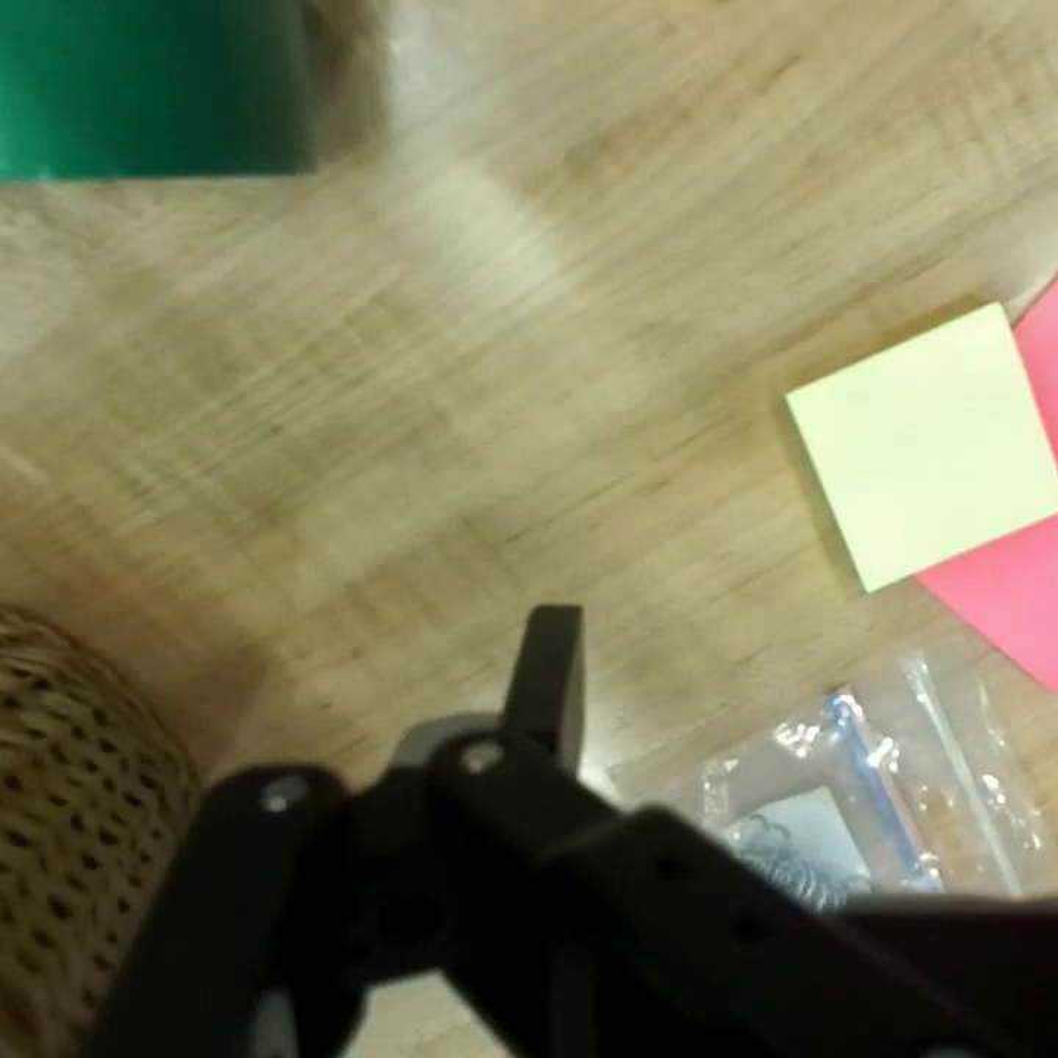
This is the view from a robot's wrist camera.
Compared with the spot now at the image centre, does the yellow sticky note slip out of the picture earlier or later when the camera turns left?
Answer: earlier
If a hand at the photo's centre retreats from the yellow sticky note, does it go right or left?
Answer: left
